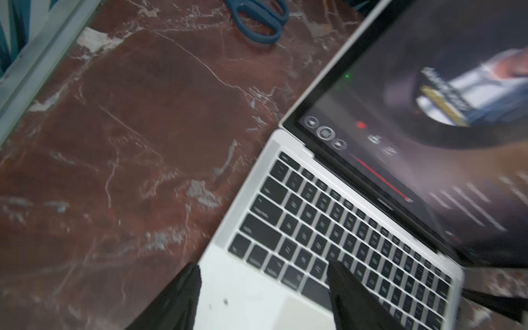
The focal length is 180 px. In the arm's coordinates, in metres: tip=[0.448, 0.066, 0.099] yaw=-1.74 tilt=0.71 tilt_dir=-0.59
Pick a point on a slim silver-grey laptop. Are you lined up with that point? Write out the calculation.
Slim silver-grey laptop: pixel (385, 183)
Going straight down, the gripper lands at: (235, 239)
Error right in the picture: about 0.146 m
Error up in the picture: about 0.046 m
Picture right, in the arm's axes = (cos(yaw), sin(yaw)) = (cos(-1.74), sin(-1.74)) = (-0.168, -0.986)
Picture up, in the arm's axes = (-sin(yaw), cos(yaw)) = (0.986, -0.168)
Move = error right * picture right + error up * picture up = 0.146 * (-0.168, -0.986) + 0.046 * (0.986, -0.168) = (0.021, -0.152) m
New position = tip + move = (0.448, 0.066) + (0.021, -0.152) = (0.469, -0.086) m
Distance to move = sqrt(0.021^2 + (-0.152)^2) = 0.153 m
Lined up (within 0.02 m)? 0.153 >= 0.02, so no
